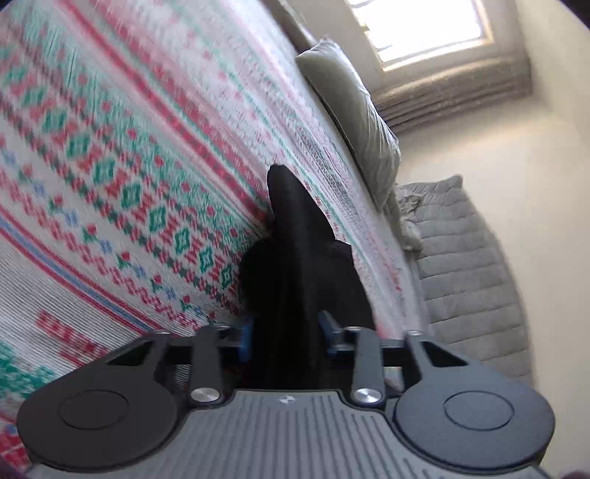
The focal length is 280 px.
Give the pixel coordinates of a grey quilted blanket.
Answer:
(469,265)

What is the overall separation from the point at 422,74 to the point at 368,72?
0.563 metres

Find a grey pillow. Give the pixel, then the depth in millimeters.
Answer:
(354,110), 680 millimeters

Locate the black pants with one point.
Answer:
[295,258]

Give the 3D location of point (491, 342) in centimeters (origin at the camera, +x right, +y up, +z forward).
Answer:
(104.7, -49.4, 107.6)

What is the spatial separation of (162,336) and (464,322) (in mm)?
1544

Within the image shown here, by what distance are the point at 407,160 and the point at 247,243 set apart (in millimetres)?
2496

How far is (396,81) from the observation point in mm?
2028

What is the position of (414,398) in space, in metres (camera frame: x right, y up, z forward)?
(0.030, -0.037, 0.054)

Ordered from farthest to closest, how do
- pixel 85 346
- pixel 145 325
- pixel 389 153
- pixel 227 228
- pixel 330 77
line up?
pixel 389 153, pixel 330 77, pixel 227 228, pixel 145 325, pixel 85 346

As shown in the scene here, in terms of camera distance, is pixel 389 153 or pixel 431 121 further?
pixel 431 121

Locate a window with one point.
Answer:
(417, 28)

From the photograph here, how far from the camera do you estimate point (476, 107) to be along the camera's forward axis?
6.526 feet

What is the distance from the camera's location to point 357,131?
723 millimetres

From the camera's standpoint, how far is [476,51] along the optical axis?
164.9 cm

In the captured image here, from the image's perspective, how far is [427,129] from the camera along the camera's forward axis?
7.429 ft

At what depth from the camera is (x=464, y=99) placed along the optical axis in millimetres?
1973

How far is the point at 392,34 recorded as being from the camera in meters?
1.723

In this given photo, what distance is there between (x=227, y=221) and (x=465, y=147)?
256.7cm

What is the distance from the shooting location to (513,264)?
1286mm

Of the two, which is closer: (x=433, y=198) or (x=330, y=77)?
(x=330, y=77)

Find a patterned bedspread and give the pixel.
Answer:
[129, 165]
